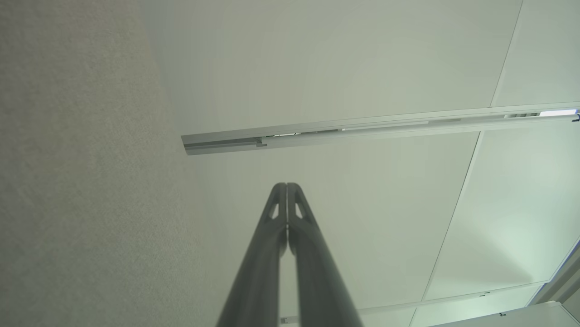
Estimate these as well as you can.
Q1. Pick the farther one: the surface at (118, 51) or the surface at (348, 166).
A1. The surface at (348, 166)

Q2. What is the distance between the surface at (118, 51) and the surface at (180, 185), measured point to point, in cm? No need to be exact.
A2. Around 20 cm

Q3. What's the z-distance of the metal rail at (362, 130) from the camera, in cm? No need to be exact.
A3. Around 76 cm

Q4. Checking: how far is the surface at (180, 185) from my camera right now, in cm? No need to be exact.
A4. Around 36 cm

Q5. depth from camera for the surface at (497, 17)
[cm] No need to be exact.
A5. Around 62 cm

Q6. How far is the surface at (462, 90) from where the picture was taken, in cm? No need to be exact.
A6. Around 71 cm

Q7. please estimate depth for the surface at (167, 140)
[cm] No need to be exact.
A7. Around 34 cm

